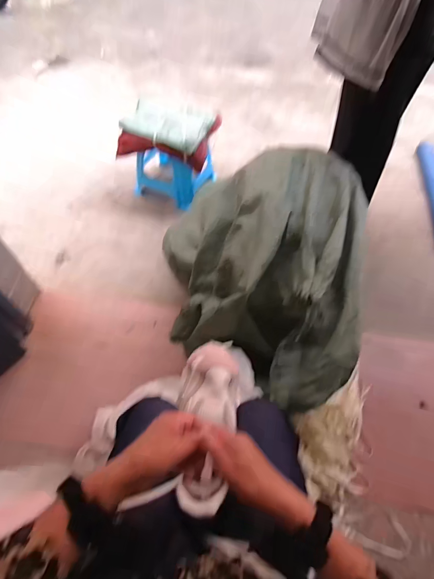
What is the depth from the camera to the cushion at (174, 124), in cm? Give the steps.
Edge pixels: (128, 114), (206, 137)
True size across the line of sight ≈ 33.7 cm
Size in the image = sqrt((206 - 128)^2 + (137 - 114)^2) = 81 px
Focal length ≈ 320 px
Depth = focal length * true size / size in the image = 320 * 33.7 / 81 = 133.1 cm
